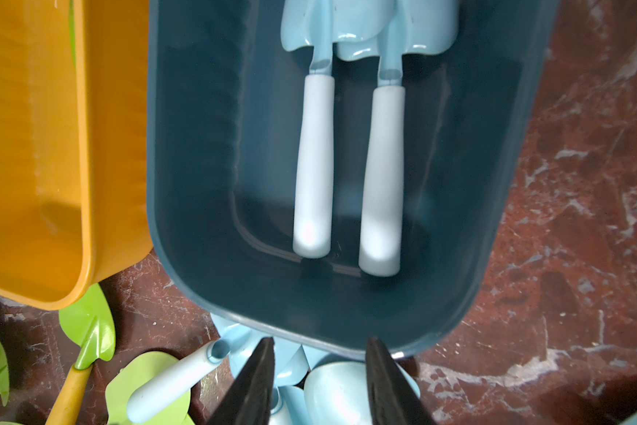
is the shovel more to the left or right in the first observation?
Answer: left
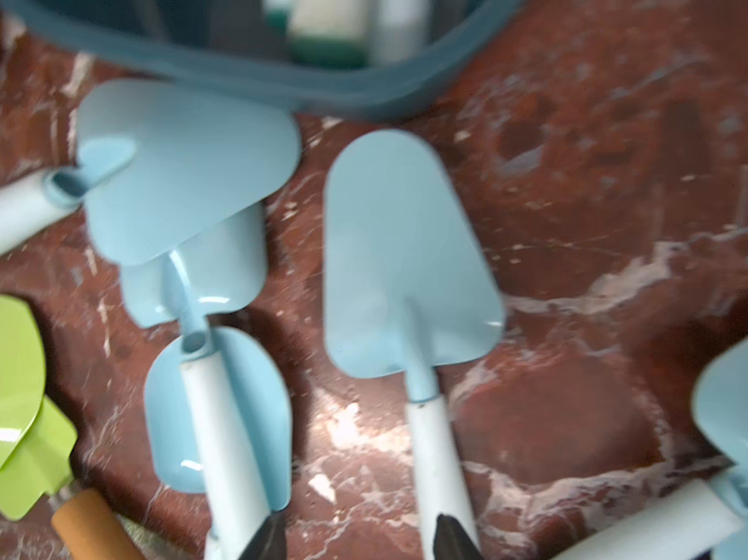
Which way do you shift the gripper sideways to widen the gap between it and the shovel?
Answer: right
